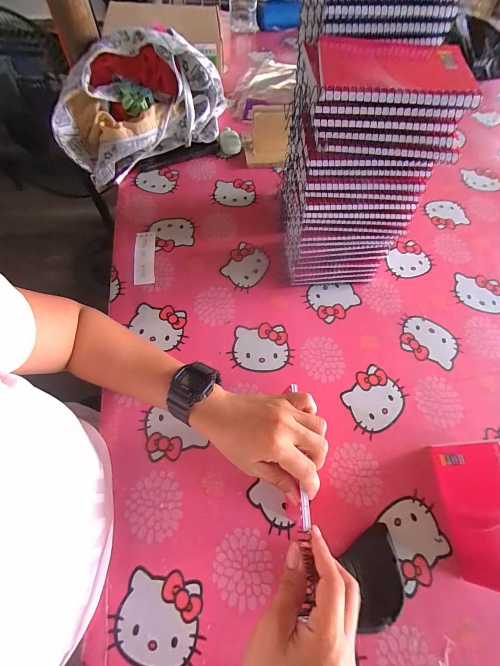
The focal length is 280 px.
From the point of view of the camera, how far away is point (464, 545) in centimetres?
29.9

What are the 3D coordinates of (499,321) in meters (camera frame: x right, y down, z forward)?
(0.388, -0.018, 0.440)

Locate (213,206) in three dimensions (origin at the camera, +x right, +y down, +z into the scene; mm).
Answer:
(-68, -233, 521)

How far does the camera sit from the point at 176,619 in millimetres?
278

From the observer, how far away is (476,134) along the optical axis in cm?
66.5

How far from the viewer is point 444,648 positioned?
27.6 cm

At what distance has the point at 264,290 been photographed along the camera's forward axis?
0.445 meters

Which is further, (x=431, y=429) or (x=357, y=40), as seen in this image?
(x=431, y=429)

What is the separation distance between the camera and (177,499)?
32.1cm

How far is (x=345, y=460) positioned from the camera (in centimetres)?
34.5

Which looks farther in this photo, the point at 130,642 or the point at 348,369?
the point at 348,369

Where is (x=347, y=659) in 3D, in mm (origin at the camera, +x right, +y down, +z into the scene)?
(65, 217, 188)

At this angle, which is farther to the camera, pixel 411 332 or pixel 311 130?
pixel 411 332

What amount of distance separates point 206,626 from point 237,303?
0.368 meters

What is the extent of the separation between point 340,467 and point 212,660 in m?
0.218

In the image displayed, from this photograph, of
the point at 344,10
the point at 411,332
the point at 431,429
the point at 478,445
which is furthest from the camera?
the point at 411,332

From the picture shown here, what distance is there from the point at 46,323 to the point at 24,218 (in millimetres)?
1996

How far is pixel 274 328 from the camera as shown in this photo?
417 millimetres

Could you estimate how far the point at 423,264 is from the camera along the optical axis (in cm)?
48.2

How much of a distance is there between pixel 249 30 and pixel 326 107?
3.228ft

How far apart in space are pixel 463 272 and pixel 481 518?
369 mm

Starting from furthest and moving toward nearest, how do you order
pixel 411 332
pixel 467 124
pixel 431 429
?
pixel 467 124 → pixel 411 332 → pixel 431 429

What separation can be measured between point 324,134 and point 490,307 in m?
0.390
